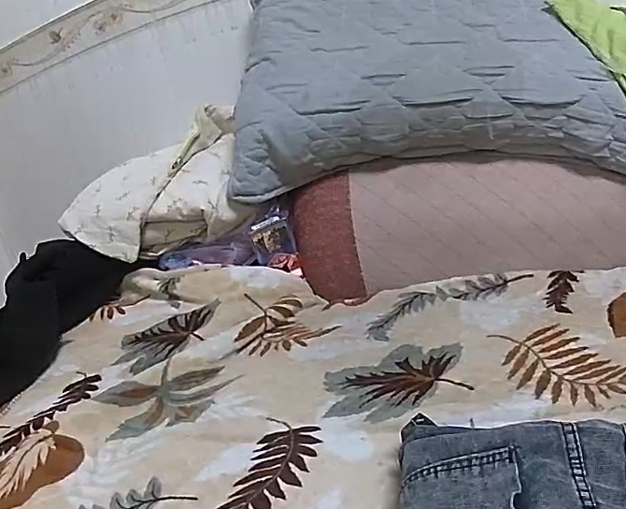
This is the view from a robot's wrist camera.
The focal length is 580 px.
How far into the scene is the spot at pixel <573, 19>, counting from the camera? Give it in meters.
~0.736 meters.

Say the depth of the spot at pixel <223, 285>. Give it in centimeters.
~82.3 centimeters.

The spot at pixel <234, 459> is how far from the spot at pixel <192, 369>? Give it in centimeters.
~19.2 centimeters.

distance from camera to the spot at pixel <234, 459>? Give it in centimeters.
~49.6 centimeters.

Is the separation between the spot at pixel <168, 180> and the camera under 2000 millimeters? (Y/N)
Y.

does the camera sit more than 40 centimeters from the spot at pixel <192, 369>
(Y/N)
Y.

